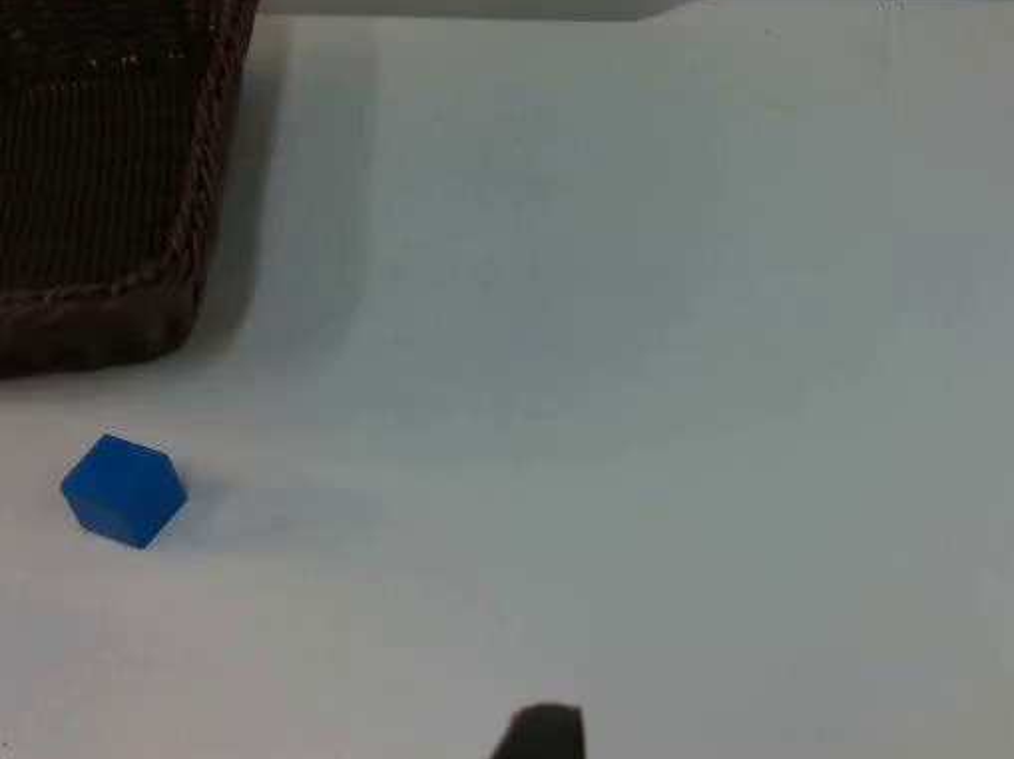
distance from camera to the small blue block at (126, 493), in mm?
464 mm
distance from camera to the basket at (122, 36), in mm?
671 mm
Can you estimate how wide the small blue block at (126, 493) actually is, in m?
0.039 m
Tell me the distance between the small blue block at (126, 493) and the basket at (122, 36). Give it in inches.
13.1 in
